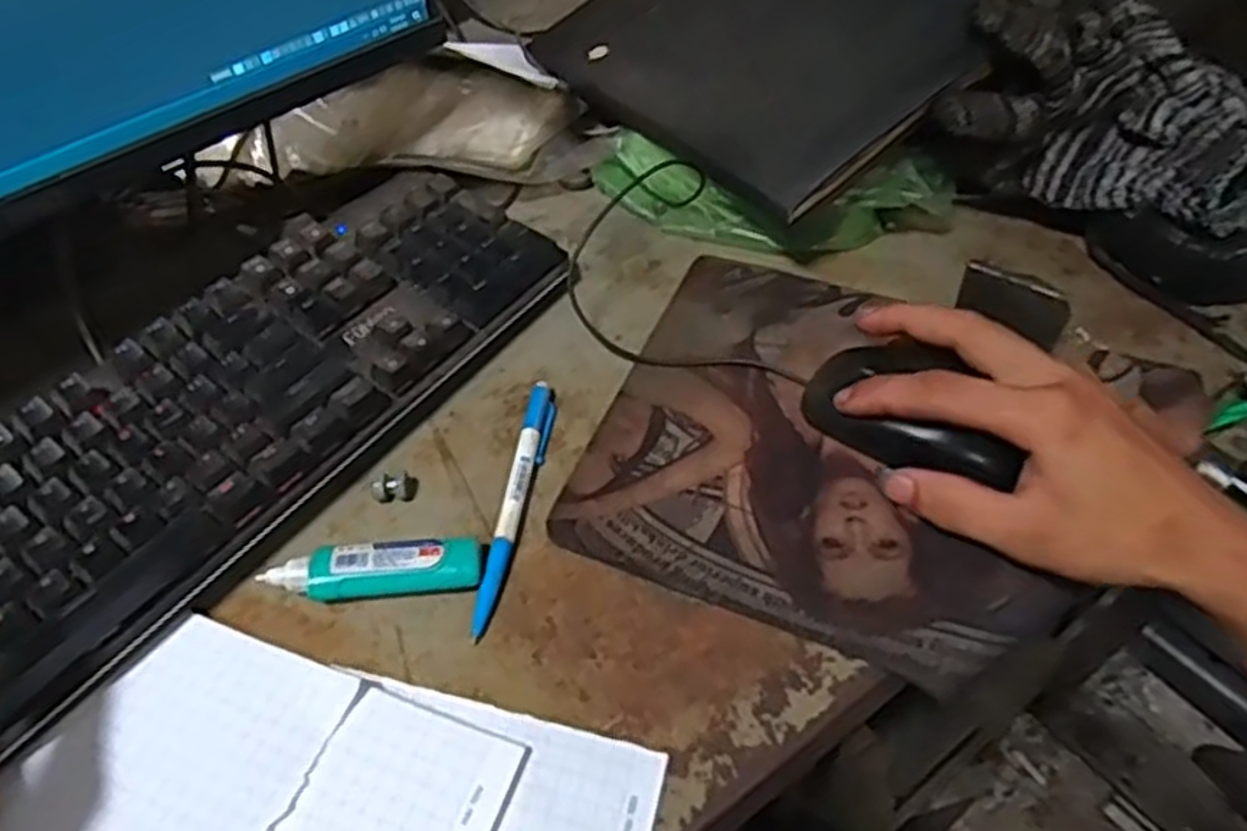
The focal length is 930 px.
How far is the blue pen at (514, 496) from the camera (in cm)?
43.3
